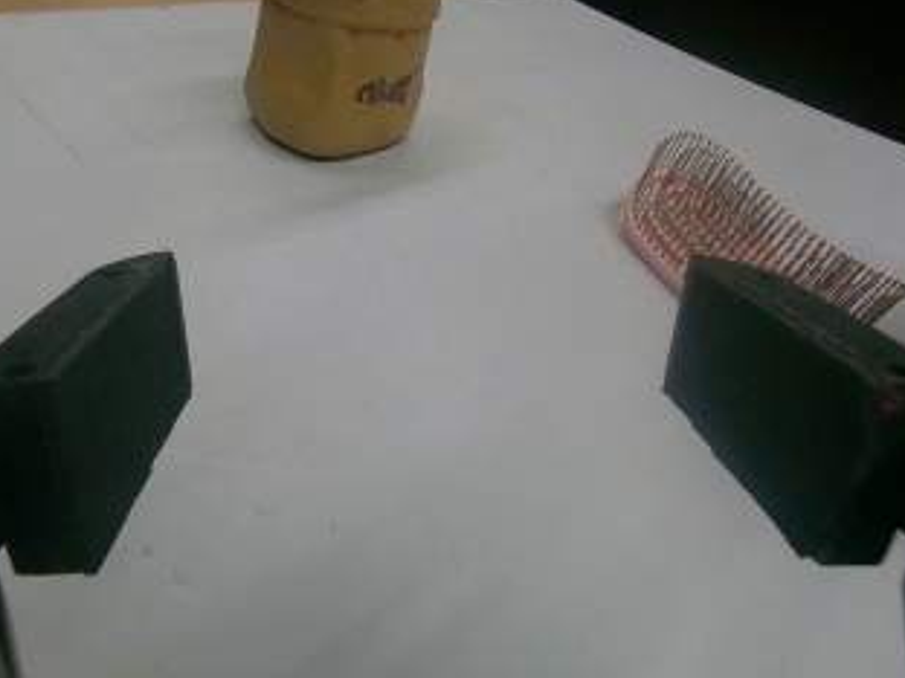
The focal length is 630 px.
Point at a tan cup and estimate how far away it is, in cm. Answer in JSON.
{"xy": [343, 70], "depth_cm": 26.5}
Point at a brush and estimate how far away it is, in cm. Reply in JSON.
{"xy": [715, 221], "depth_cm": 28.8}
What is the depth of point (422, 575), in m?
0.15
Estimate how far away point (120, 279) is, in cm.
8.8
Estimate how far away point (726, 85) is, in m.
0.52
